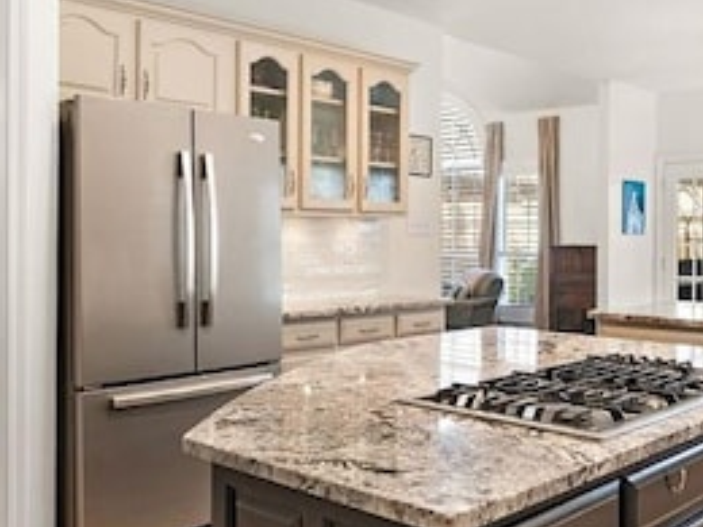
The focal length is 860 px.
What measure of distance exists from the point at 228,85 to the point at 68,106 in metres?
1.20

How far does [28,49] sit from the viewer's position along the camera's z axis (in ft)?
10.3

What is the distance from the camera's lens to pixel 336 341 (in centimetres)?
447

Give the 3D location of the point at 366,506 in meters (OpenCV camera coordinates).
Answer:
(0.03, 0.36, 1.31)

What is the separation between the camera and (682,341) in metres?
3.63

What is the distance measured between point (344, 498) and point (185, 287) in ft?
7.35

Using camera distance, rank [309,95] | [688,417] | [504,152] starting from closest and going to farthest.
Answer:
[688,417] → [309,95] → [504,152]

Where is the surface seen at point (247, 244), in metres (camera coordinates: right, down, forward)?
(-0.41, -0.08, 3.70)

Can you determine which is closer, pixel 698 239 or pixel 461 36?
pixel 461 36

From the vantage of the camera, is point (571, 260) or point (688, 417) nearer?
point (688, 417)

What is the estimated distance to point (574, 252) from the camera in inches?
342

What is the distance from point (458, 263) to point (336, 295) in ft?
17.2

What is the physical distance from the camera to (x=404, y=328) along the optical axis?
4.79 m

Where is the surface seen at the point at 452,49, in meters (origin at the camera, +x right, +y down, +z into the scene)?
(1.04, -2.15, 8.50)

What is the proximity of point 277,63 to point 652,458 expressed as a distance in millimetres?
3484

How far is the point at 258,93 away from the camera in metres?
4.57

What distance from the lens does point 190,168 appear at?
11.4 ft

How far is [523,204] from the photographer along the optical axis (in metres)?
9.62

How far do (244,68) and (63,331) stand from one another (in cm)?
175

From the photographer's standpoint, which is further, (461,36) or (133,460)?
(461,36)

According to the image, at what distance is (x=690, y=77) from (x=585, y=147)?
74.6 inches

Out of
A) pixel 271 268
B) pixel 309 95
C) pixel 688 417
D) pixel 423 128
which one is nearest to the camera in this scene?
pixel 688 417

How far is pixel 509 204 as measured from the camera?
975cm
